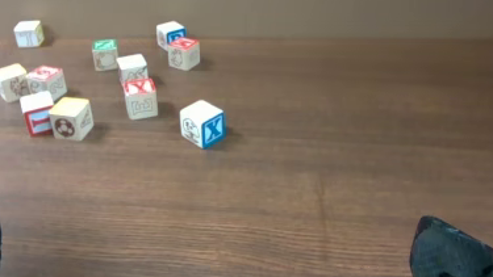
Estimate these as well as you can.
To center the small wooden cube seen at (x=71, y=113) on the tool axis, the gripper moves 5.2 in left and 5.1 in down.
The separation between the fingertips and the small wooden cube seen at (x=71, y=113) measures 13.6 in.
